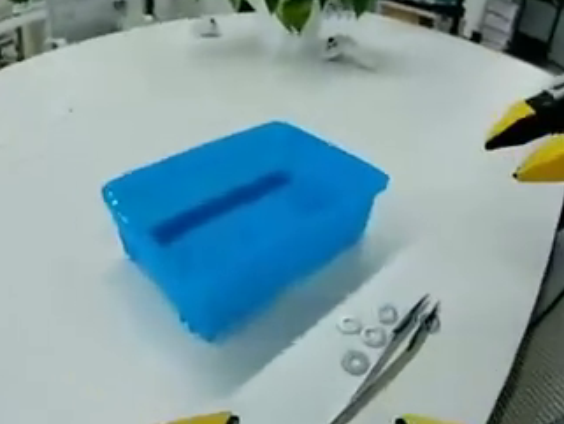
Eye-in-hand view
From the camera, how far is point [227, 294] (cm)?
Around 18.8 centimeters.
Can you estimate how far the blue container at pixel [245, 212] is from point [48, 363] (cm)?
Roughly 18.6 centimeters in a straight line.
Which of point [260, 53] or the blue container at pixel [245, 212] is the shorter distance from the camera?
That's the blue container at pixel [245, 212].
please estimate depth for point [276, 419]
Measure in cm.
17.0 centimeters from the camera.
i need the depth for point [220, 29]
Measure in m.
Looks like 0.949 meters.
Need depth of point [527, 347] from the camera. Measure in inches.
Point [527, 347] sits about 9.4 inches away.
